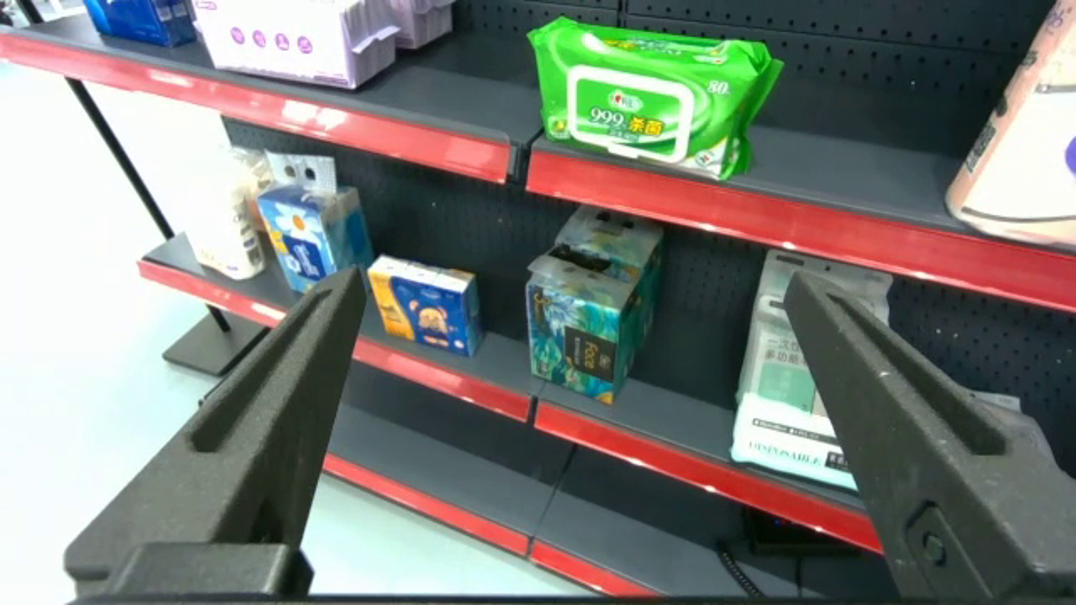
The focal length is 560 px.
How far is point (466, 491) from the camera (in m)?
1.03
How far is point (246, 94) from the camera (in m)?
0.64
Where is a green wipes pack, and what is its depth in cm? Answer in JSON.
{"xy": [653, 93], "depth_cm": 45.4}
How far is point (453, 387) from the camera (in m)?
0.82
